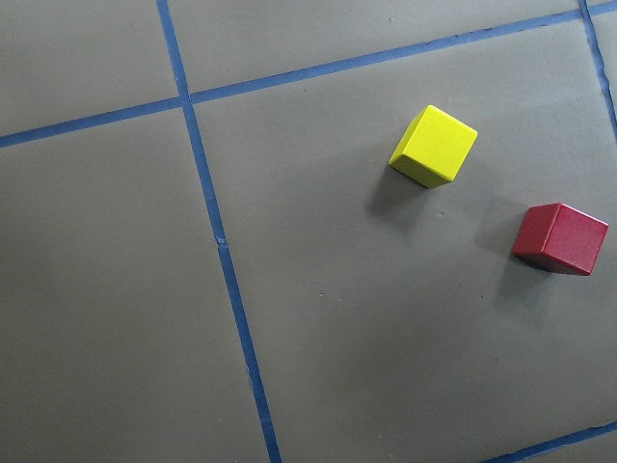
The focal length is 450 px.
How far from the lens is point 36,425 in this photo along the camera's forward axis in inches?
15.36

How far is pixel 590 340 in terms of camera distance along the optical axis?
1.407 feet

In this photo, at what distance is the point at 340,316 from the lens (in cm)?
41.3

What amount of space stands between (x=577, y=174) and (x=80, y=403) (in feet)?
1.669

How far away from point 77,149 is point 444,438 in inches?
16.80

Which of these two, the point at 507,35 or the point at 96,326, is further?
the point at 507,35

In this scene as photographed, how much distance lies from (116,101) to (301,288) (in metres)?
0.239

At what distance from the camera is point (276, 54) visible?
419 millimetres

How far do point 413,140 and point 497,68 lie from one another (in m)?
0.139

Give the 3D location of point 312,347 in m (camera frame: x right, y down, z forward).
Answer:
(0.004, 0.104, 0.410)

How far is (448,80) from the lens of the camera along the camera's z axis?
430 millimetres

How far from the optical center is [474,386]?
1.375 ft

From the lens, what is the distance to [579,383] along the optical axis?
426mm

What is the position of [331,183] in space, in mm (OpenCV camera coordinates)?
(21, -47, 418)

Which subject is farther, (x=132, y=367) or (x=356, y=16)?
(x=356, y=16)

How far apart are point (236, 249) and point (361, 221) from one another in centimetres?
11.8

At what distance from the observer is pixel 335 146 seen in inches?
16.51

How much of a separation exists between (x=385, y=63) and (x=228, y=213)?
20.6cm

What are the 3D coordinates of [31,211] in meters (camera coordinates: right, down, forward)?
(-0.247, -0.020, 0.397)

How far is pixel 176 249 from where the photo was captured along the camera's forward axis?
40.5cm
